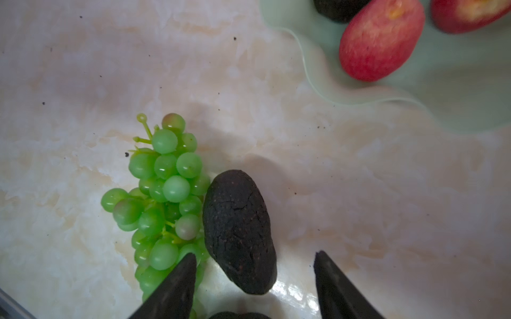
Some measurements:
If a crop box centered on the red apple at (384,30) were slid until it was centered on the dark avocado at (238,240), would it slide left or right? Answer: left
Suppose the picture is reflected across a vertical line. Would the red apple then sit to the right or left of the dark avocado? Answer: left
